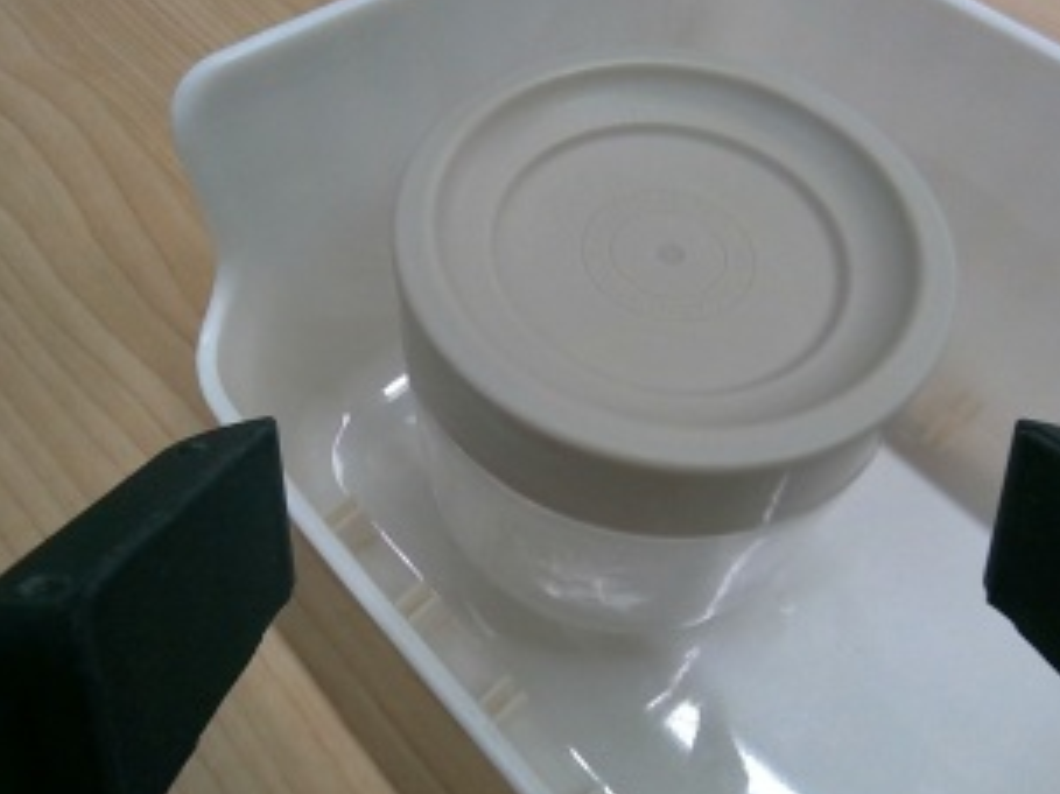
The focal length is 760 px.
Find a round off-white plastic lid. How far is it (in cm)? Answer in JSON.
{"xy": [676, 246], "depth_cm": 11.0}
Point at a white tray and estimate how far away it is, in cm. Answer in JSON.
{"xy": [862, 704], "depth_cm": 15.9}
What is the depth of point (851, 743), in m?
0.155
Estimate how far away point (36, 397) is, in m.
0.188
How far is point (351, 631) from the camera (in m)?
0.163
